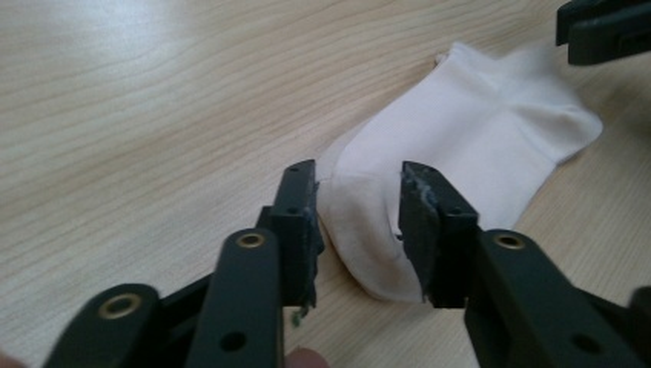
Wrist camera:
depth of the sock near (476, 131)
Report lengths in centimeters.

18 cm from the camera.

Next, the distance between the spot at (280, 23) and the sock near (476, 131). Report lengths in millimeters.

Approximately 127 mm.

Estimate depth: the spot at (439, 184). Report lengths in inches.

It's about 3 in away.

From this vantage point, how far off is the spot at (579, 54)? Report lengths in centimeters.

Roughly 18 cm.

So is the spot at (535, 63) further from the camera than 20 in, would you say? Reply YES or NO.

NO

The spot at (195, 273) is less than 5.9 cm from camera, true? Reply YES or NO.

NO

